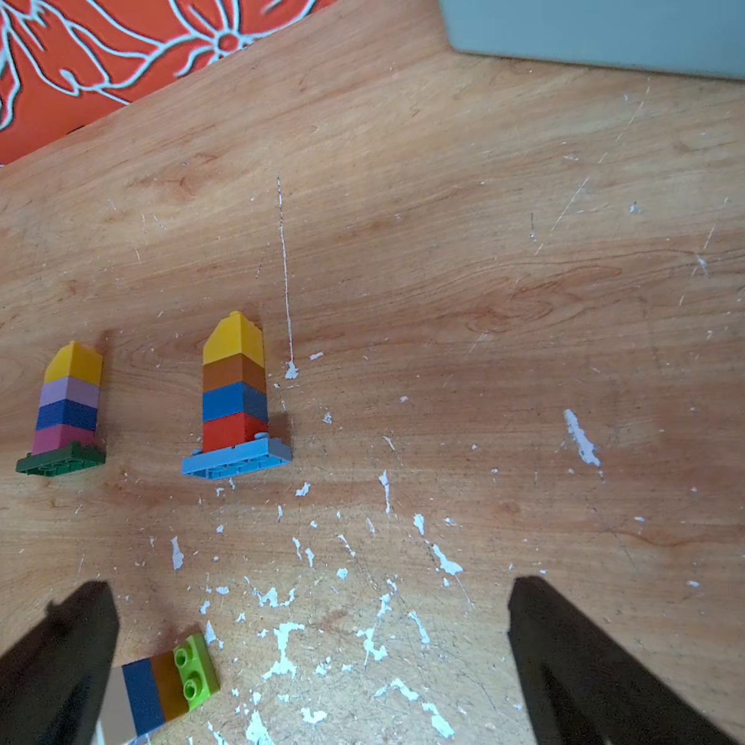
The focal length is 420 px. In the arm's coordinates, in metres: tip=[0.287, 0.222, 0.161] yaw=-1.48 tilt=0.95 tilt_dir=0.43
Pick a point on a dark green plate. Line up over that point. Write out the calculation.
Dark green plate: pixel (62, 461)
Where the gripper would land: (434, 579)
Offset right in the picture ≈ -0.275 m
Offset up in the picture ≈ 0.072 m
Picture right, in the arm's axes = (cos(yaw), sin(yaw)) = (cos(-1.48), sin(-1.48)) = (0.091, -0.996)
Picture up, in the arm's axes = (-sin(yaw), cos(yaw)) = (0.996, 0.091)
Move = offset right × picture right + offset up × picture up = -0.275 × (0.091, -0.996) + 0.072 × (0.996, 0.091) = (0.047, 0.280) m
Target = tip + move = (0.287, 0.222) + (0.047, 0.280) = (0.334, 0.502) m
Length of the move = √(0.047² + 0.280²) = 0.284 m
Lined up before the move (within 0.02 m)? 0.284 ≥ 0.02, so no
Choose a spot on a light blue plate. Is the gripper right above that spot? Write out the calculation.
Light blue plate: pixel (238, 459)
Where the gripper would land: (434, 579)
Offset right in the picture ≈ -0.105 m
Offset up in the picture ≈ 0.061 m
Picture right, in the arm's axes = (cos(yaw), sin(yaw)) = (cos(-1.48), sin(-1.48)) = (0.091, -0.996)
Picture up, in the arm's axes = (-sin(yaw), cos(yaw)) = (0.996, 0.091)
Move = offset right × picture right + offset up × picture up = -0.105 × (0.091, -0.996) + 0.061 × (0.996, 0.091) = (0.051, 0.110) m
Target = tip + move = (0.287, 0.222) + (0.051, 0.110) = (0.338, 0.332) m
Length of the move = √(0.051² + 0.110²) = 0.121 m
Lined up (within 0.02 m)? 0.121 ≥ 0.02, so no
